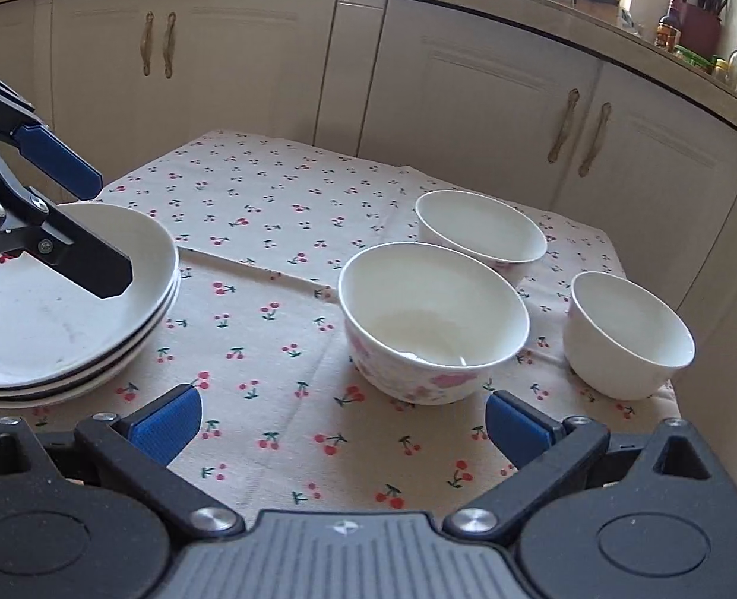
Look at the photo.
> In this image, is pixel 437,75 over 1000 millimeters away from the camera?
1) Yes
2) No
2)
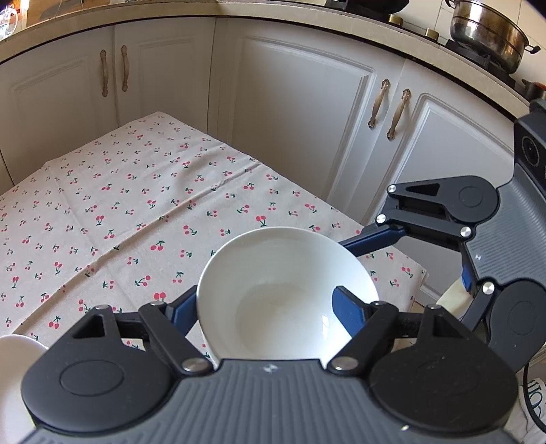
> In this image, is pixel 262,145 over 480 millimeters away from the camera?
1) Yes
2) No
1)
